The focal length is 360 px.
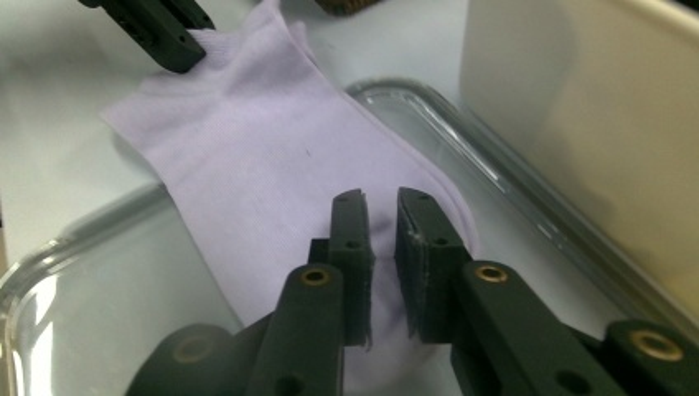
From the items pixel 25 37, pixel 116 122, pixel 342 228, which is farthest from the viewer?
pixel 25 37

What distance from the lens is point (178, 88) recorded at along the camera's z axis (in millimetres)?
168

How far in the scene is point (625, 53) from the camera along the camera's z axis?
84mm

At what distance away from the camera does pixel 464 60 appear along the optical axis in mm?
145

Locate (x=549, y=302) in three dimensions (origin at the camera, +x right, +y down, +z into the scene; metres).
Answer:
(0.067, 0.035, 0.119)

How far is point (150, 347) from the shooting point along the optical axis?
123 millimetres

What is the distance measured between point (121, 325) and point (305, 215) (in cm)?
7.8

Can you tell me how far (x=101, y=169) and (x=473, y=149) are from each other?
0.168m

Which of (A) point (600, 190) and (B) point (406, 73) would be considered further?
(B) point (406, 73)

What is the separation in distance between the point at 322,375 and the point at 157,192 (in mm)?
132

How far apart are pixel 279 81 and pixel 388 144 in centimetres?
6.2

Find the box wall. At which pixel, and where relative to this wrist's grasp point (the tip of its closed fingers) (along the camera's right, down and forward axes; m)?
(594, 124), offset (0.062, -0.028, -0.010)

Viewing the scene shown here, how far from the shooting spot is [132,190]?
6.16 inches

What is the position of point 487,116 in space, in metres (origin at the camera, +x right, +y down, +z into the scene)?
(0.057, -0.034, 0.148)

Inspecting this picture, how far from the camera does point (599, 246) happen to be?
12.2 centimetres

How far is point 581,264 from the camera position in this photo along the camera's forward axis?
12.2 cm

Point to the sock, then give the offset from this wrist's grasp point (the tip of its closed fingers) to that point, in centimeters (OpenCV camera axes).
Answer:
[271, 149], offset (-4.0, -2.6, 3.3)

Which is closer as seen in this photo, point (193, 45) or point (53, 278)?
point (53, 278)

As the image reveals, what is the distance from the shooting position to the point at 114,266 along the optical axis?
138 millimetres
